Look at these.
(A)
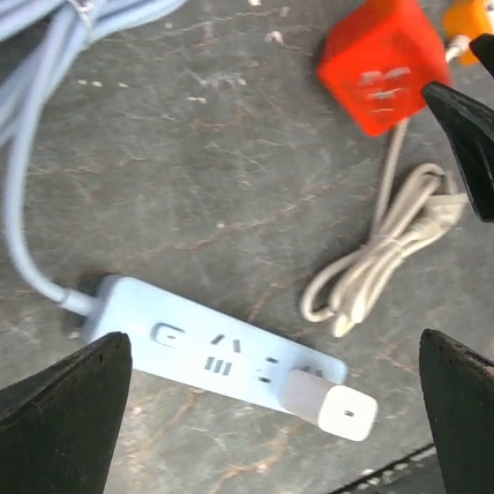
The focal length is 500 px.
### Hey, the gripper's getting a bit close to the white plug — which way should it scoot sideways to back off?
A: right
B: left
B

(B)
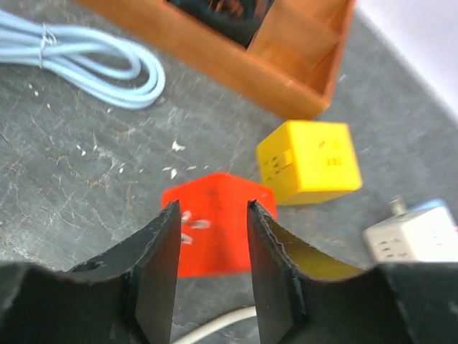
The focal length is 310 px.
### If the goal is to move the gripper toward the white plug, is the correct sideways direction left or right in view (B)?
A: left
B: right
B

